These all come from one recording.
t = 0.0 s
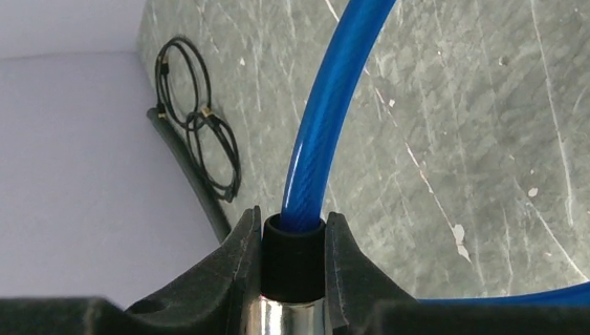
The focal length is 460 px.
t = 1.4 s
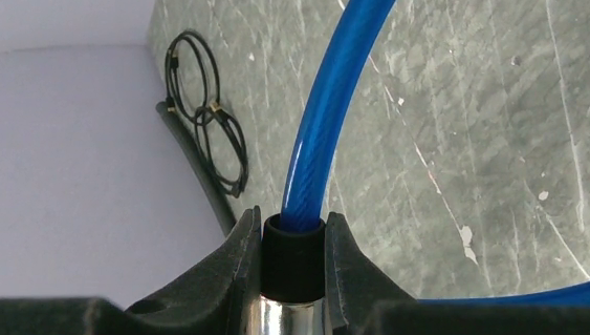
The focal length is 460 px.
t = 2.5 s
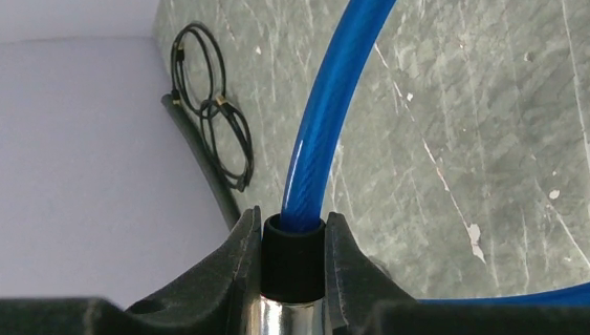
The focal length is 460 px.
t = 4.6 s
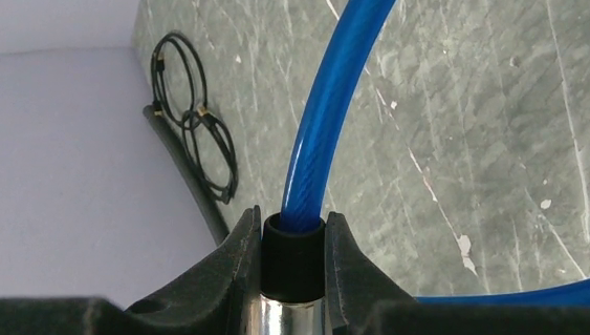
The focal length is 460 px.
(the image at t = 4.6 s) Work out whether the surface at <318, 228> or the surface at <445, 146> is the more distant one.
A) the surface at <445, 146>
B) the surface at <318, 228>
A
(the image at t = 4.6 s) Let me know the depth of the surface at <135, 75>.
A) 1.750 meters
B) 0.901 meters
B
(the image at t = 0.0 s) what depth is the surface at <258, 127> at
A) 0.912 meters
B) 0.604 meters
B
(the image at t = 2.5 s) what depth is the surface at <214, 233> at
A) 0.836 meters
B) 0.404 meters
A
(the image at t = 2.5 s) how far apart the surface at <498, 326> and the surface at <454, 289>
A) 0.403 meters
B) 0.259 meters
A
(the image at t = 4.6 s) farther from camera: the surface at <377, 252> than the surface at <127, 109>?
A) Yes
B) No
B
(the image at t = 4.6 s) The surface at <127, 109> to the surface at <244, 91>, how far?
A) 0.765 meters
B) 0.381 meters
B
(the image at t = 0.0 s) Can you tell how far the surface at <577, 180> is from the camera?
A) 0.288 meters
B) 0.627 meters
A
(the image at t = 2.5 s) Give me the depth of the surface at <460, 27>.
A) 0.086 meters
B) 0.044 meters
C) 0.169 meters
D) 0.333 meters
D
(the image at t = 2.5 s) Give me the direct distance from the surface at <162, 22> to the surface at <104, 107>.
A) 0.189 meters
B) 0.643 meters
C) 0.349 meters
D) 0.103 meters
A
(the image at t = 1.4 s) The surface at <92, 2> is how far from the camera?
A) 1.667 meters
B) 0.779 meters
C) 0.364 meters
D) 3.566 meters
B
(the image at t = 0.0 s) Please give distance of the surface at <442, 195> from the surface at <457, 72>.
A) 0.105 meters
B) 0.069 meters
A
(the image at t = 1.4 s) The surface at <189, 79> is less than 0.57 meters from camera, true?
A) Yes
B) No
B
